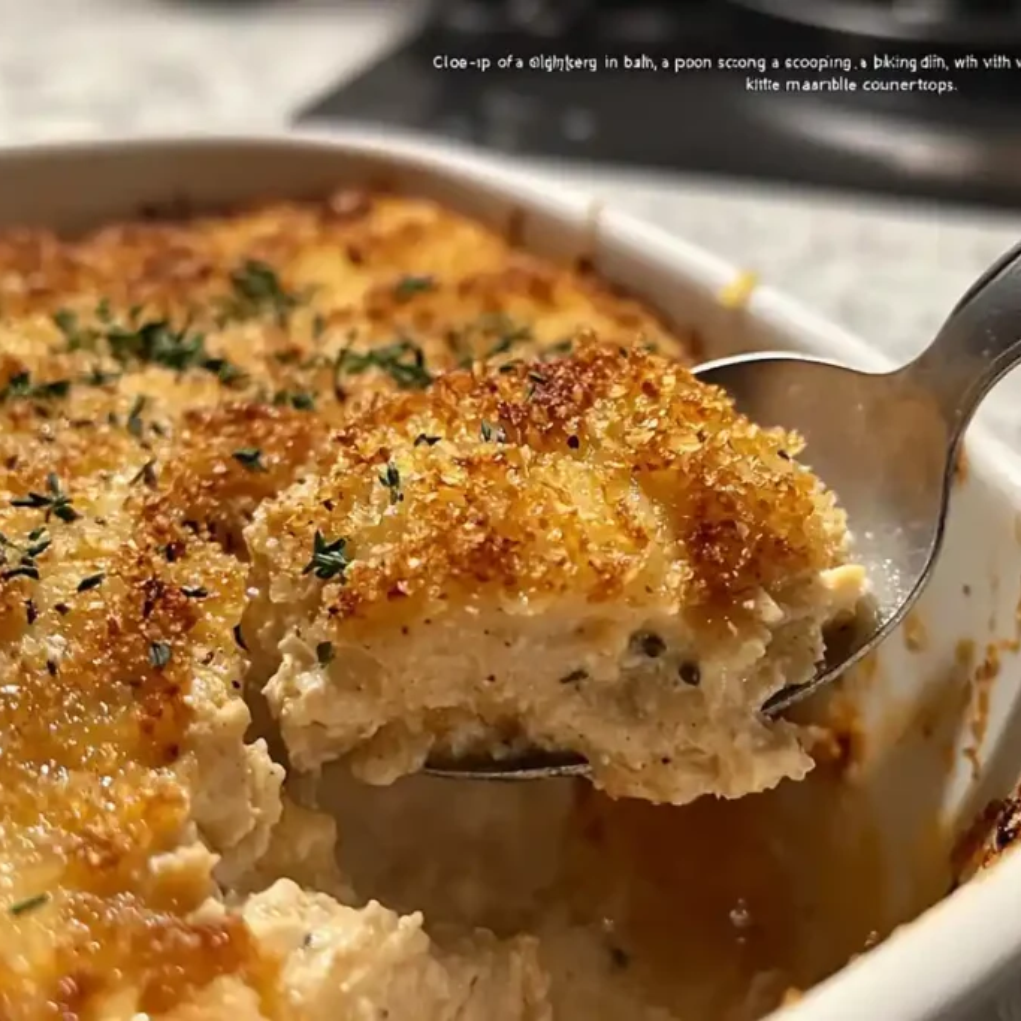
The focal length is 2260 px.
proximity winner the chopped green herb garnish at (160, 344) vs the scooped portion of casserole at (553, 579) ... the scooped portion of casserole
